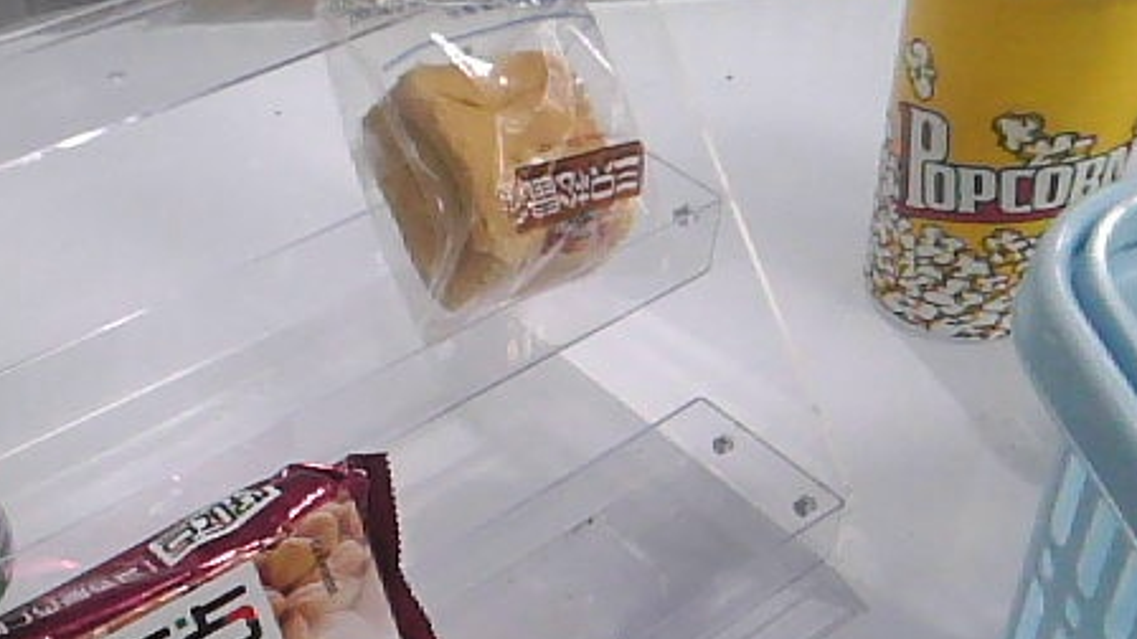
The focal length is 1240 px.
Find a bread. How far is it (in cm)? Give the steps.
Pixel: (453, 135)
Opposite edges: (453, 64), (538, 281)
Size in pixels = √((538 − 453)² + (281 − 64)²) = 233 px
Actual size ≈ 7.4 cm
Distance = focal length × actual size / size in pixels = 1240 × 7.4 / 233 = 39.4 cm
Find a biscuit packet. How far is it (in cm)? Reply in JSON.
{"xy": [277, 625], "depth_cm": 35.4}
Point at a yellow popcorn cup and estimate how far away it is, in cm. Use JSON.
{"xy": [1044, 41], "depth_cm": 46.3}
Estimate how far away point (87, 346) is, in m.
0.606
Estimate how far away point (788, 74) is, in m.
0.752
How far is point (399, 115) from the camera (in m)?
0.396
